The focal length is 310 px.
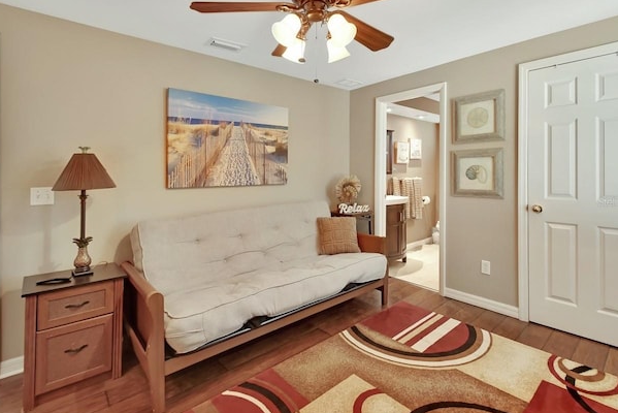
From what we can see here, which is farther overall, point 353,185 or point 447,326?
point 353,185

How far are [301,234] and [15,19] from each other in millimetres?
2521

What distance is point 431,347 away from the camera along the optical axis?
2.17m

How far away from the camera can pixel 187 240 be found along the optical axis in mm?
2410

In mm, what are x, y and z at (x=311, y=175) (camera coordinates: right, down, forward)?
(28, -363, 3585)

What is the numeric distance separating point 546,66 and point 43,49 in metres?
3.61

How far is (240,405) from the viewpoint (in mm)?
1681

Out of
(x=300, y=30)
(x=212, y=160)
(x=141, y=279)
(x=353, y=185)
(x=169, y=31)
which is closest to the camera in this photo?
(x=300, y=30)

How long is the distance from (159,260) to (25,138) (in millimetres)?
1126

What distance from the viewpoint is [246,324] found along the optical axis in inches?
79.4

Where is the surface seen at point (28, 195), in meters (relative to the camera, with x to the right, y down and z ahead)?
(-1.80, -0.07, 2.05)

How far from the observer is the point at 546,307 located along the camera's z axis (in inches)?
98.8

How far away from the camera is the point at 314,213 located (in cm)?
325

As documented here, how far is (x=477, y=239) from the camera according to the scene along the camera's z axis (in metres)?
2.88

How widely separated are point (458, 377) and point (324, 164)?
251cm

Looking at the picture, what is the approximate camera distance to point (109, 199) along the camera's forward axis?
233 cm

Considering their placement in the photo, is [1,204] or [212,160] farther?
[212,160]

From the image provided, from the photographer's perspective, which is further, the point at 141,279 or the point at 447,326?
the point at 447,326

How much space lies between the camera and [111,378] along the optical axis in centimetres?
197

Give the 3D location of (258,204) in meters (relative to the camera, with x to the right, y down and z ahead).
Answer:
(-0.50, -0.02, 3.15)

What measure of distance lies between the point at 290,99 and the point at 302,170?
77 cm

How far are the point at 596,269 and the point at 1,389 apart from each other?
400cm

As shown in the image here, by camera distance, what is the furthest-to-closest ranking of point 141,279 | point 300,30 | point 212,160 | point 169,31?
1. point 212,160
2. point 169,31
3. point 141,279
4. point 300,30
